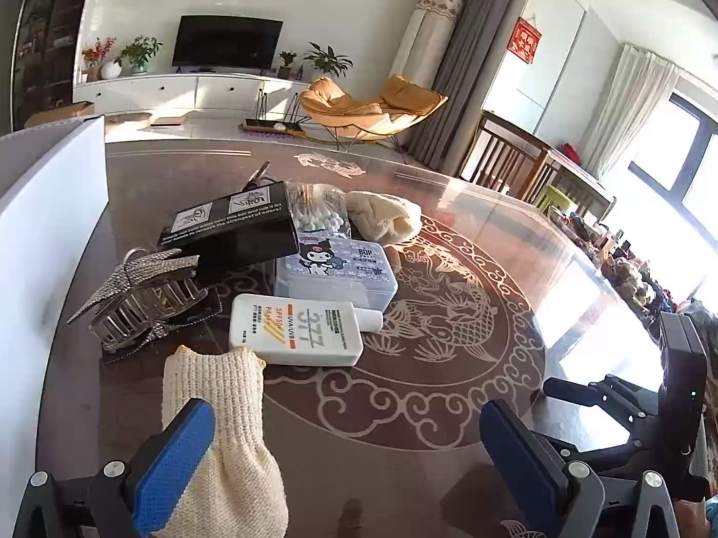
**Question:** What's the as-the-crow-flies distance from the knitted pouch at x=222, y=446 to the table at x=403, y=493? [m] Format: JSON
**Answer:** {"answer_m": 0.103}

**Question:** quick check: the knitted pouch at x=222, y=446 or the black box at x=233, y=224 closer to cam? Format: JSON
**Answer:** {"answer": "knitted pouch"}

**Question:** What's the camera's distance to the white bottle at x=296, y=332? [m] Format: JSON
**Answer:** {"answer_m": 0.189}

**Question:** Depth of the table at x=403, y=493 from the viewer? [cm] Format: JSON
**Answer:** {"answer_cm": 15.5}

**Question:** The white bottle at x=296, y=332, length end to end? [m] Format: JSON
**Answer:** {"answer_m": 0.082}

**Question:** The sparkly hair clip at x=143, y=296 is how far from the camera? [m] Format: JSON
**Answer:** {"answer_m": 0.150}

